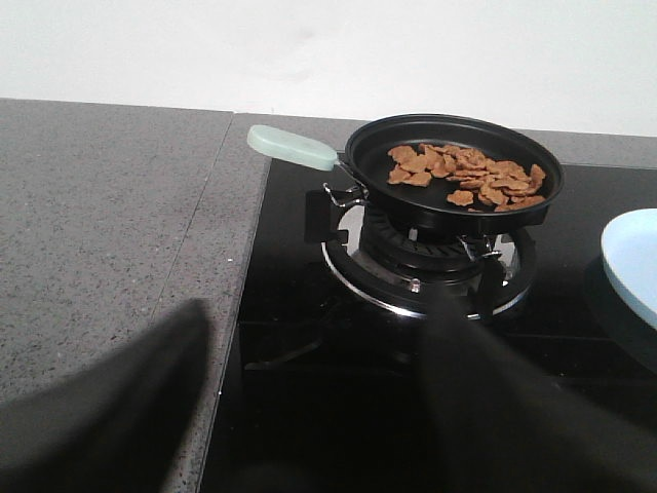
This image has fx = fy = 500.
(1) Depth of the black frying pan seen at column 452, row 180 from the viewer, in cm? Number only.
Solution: 39.8
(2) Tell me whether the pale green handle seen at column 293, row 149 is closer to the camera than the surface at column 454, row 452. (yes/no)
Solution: No
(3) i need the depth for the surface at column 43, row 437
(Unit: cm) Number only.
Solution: 6.4
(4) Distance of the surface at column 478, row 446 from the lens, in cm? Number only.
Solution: 9.4
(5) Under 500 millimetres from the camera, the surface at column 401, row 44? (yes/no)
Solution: No
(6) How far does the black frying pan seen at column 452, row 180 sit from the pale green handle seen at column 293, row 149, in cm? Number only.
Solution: 13.8
